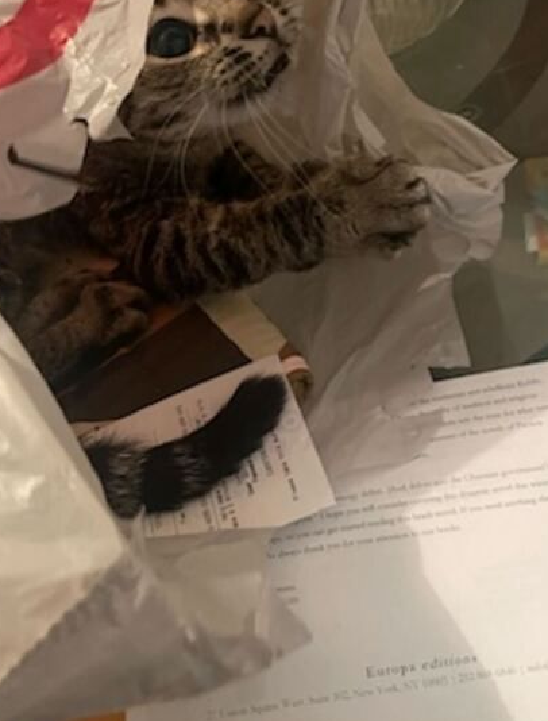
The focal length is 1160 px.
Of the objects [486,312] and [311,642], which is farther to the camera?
[486,312]

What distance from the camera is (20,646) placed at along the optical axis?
14.7 inches

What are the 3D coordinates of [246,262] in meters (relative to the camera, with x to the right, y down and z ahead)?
(-0.01, -0.05, 0.59)

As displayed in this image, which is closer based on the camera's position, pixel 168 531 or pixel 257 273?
pixel 168 531

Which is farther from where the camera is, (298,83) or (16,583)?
(298,83)

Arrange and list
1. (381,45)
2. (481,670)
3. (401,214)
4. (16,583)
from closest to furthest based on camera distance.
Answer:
(16,583), (481,670), (401,214), (381,45)

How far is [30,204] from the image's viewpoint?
0.53 metres

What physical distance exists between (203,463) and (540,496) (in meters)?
0.15

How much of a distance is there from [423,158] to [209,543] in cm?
25

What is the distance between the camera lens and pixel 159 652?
40 centimetres

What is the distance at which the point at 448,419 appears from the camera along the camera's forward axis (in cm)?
55

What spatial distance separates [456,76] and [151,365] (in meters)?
0.31

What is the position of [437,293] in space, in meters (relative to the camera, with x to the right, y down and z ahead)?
(0.09, -0.04, 0.61)

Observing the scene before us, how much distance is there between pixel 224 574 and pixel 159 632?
0.07m

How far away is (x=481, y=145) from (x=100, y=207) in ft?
0.70

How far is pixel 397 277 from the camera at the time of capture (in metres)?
0.61

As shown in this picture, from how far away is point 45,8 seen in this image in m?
0.52

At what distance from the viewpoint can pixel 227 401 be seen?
1.79ft

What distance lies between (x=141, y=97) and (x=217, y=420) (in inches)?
7.1

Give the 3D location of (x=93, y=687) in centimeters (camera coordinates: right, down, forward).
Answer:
(-6, 11, 39)

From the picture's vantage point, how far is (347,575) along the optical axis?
19.7 inches

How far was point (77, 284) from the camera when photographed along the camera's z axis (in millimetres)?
630

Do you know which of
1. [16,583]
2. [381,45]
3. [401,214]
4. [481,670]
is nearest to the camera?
[16,583]
